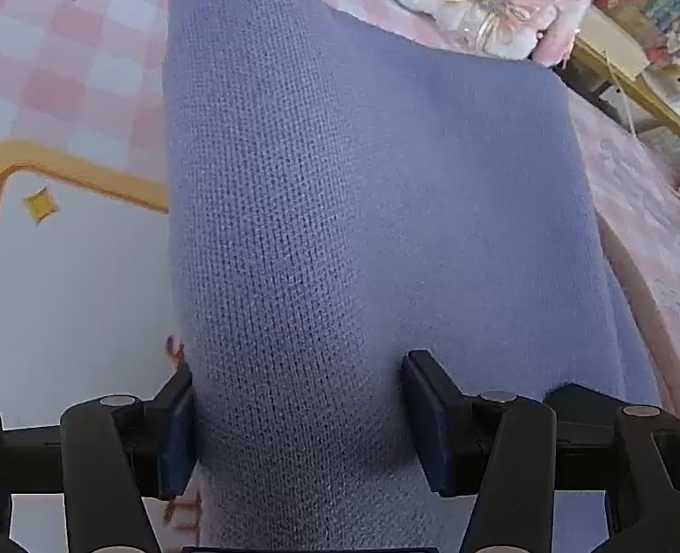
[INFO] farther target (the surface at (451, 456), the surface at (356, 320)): surface at (356, 320)
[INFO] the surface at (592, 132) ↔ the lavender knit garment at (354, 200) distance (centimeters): 56
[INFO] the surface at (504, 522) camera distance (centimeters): 7
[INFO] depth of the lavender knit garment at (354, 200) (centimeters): 14
